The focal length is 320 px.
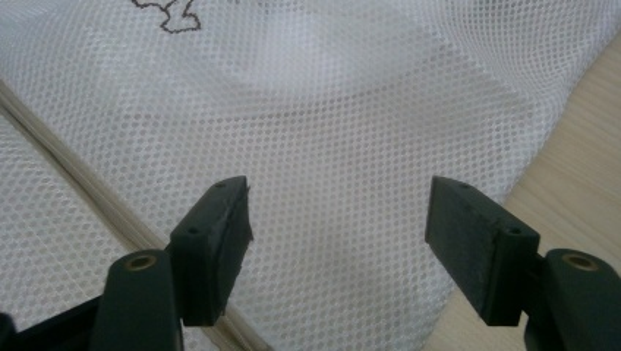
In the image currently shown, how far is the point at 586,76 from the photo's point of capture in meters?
0.218

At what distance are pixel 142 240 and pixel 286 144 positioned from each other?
0.299 feet

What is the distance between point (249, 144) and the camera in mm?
186

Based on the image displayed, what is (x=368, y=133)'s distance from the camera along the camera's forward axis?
194 mm

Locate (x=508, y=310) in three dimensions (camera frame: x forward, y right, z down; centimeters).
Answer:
(7.2, 4.6, 3.1)

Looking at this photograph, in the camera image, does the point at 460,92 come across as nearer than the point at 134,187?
No

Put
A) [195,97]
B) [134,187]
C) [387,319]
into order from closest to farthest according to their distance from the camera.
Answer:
[387,319] < [134,187] < [195,97]

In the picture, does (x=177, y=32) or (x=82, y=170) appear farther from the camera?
(x=177, y=32)

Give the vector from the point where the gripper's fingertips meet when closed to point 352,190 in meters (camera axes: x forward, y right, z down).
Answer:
(0.065, 0.015, 0.002)

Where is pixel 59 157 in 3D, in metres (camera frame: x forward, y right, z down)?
(0.175, -0.139, -0.010)

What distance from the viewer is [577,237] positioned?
172mm

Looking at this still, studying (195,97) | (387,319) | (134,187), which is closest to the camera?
(387,319)

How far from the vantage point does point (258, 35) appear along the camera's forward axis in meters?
0.215

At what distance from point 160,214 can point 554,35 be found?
285 millimetres

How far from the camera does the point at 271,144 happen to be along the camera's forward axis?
187 mm

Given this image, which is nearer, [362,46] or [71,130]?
[71,130]

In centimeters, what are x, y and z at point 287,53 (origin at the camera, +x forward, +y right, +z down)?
(21.3, -1.5, -8.2)

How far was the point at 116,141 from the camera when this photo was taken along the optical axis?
0.580 ft

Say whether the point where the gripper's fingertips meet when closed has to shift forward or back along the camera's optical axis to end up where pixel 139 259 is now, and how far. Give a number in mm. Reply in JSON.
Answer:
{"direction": "back", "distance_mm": 47}

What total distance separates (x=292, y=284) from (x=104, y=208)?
105 mm

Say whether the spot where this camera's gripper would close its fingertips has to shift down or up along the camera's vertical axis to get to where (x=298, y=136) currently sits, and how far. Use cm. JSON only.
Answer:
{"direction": "up", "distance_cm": 3.0}

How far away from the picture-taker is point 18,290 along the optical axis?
147 millimetres

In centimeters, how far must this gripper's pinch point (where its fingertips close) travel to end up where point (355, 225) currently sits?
6.0

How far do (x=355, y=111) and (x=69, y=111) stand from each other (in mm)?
170

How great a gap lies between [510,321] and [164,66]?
0.710 ft

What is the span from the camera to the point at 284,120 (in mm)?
193

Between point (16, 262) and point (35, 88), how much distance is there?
10.5cm
